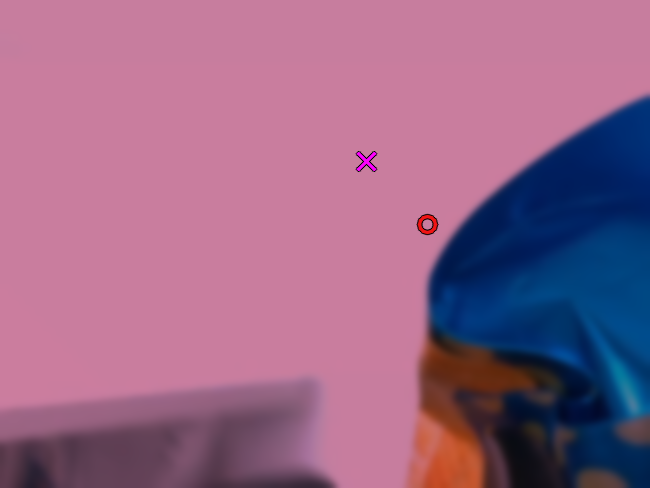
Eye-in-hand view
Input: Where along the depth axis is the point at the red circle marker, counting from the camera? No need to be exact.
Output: 61 cm
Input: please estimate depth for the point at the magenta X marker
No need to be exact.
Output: 65 cm
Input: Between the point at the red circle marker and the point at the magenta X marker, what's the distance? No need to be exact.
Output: 8 cm
